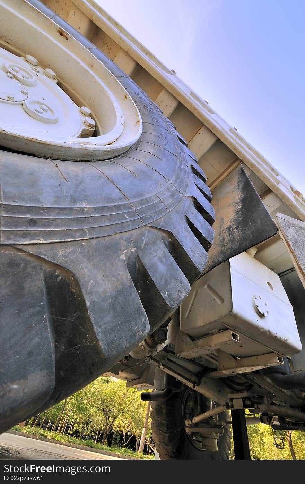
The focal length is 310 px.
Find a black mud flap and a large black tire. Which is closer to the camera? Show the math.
Black mud flap: pixel (237, 218), depth ≈ 199.9 cm
Large black tire: pixel (177, 435), depth ≈ 314.2 cm
Compare the depths: 199.9 < 314.2
Answer: black mud flap
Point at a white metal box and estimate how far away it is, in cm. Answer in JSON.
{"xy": [242, 308], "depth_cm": 183.2}
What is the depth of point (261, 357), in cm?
208.8
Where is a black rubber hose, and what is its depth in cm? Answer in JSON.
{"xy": [164, 393], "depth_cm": 311.9}
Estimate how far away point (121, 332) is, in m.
0.885
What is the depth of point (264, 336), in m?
1.923
